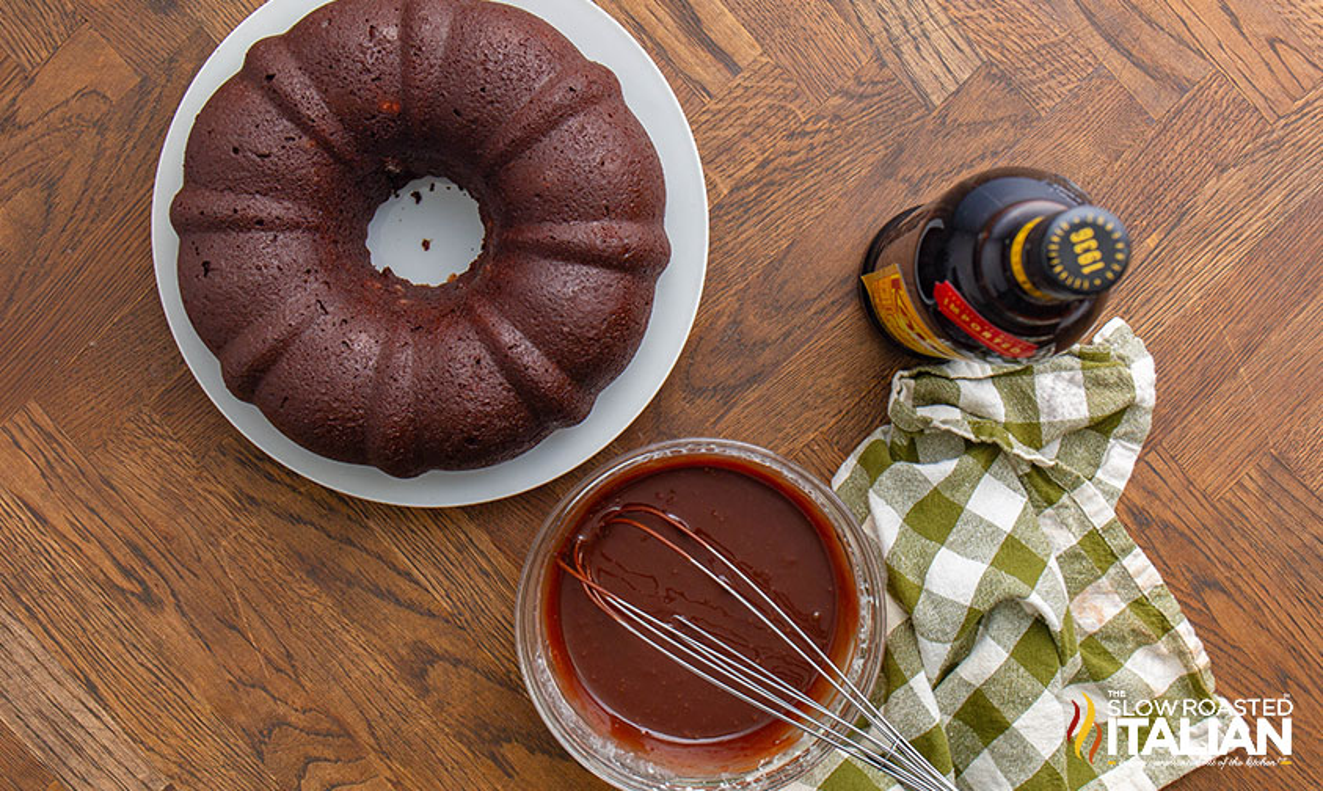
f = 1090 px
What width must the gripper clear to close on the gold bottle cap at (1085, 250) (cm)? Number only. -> 3.2
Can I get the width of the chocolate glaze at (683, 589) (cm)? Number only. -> 13.7
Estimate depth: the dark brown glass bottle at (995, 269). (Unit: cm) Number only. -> 41.3
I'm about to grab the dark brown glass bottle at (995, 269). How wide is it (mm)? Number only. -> 72
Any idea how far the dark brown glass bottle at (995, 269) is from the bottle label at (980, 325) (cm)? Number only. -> 2.5
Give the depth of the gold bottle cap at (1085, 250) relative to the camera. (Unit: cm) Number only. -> 37.4
